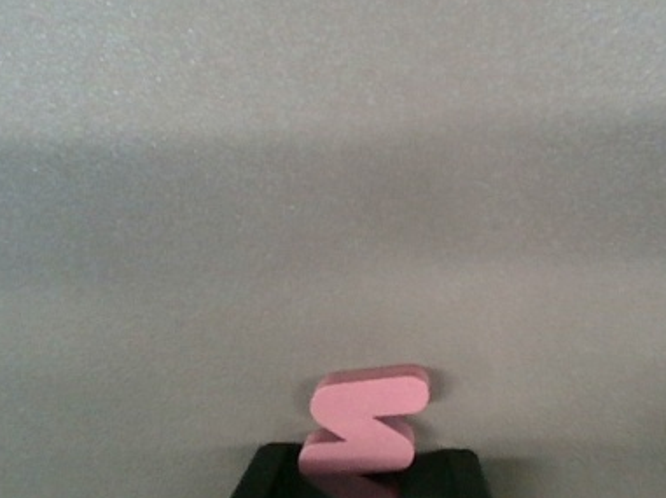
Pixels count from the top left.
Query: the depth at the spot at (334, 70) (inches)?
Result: Approximately 5.4 inches.
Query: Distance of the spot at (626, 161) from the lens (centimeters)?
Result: Close to 13.3 centimeters.
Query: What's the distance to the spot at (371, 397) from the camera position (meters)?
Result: That's 0.141 meters.
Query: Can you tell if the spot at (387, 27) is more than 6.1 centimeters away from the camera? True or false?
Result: True.
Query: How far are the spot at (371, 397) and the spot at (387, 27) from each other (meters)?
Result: About 0.076 meters apart.
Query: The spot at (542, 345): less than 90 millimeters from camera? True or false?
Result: False.
